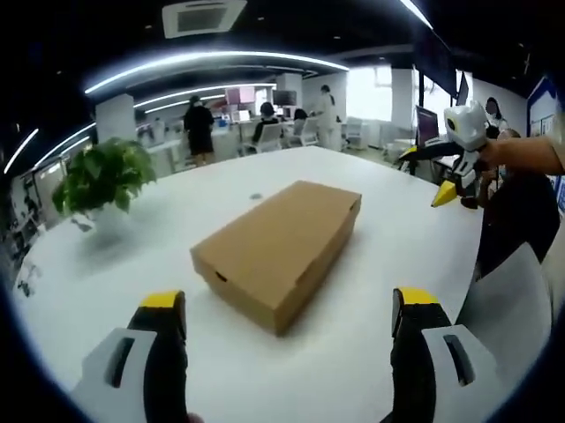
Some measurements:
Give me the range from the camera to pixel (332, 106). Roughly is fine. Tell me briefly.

Depth: 3.3 m.

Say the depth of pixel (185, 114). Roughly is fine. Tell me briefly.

Roughly 2.2 m from the viewpoint.

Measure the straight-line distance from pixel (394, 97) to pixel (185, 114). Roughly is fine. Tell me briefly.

approx 4.9 m

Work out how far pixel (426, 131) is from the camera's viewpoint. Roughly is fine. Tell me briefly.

Close to 0.7 m.

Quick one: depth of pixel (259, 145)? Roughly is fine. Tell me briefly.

2.6 m from the camera.

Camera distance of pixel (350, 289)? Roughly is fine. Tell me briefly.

I'd estimate 0.3 m.

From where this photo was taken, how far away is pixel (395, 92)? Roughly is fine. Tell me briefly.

The camera is 3.7 m from pixel (395, 92).

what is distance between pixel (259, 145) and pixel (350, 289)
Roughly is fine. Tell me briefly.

Around 2.6 m, point to point.

